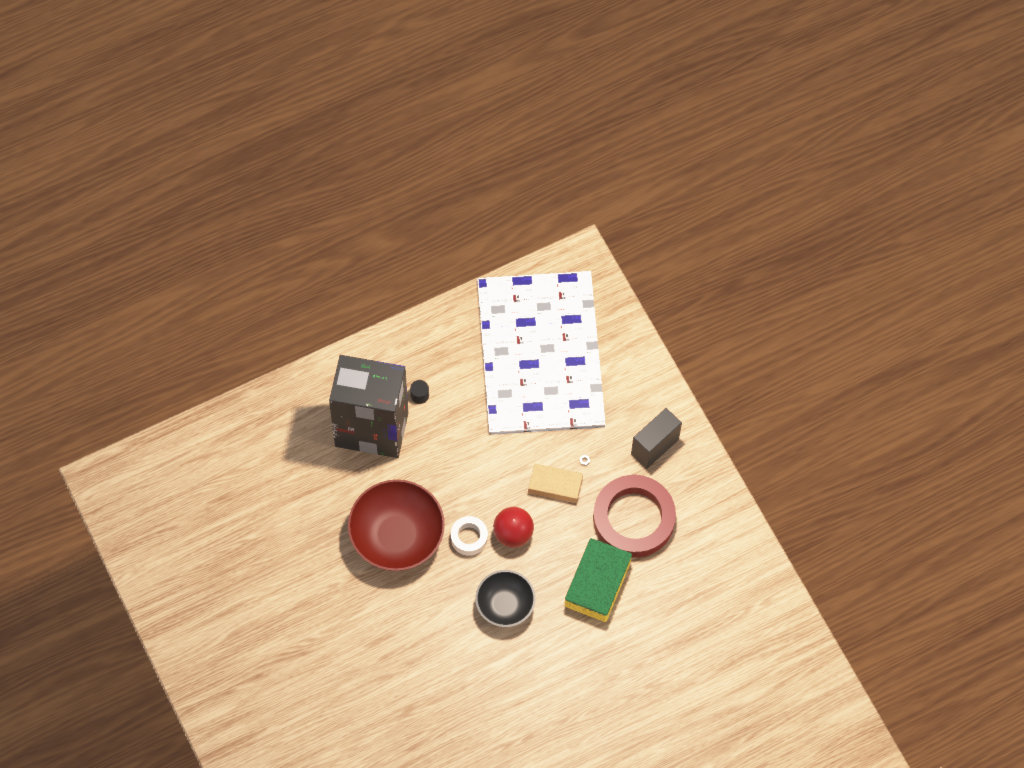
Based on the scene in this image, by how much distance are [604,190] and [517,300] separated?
1.056 metres

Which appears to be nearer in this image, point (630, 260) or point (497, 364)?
point (497, 364)

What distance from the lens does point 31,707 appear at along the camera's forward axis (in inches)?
181.64

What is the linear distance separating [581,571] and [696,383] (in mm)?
1111

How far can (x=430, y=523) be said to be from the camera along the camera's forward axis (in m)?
3.848

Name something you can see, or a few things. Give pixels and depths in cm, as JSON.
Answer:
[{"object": "box", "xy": [369, 406], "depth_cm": 374.5}]

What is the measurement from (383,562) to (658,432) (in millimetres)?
423

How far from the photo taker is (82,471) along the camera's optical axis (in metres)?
3.888

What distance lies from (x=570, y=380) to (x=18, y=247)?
1419mm

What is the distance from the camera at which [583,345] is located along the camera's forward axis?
3.960m

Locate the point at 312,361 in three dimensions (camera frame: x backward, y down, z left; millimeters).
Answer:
(-3957, -32, 286)

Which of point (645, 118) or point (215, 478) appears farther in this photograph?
point (645, 118)

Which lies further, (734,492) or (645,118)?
(645,118)

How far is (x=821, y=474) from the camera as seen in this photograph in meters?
4.792

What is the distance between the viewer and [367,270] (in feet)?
16.197

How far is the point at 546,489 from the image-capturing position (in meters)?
3.862

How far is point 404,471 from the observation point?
153.25 inches

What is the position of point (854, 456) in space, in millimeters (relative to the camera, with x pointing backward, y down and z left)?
(-4806, 126, -596)
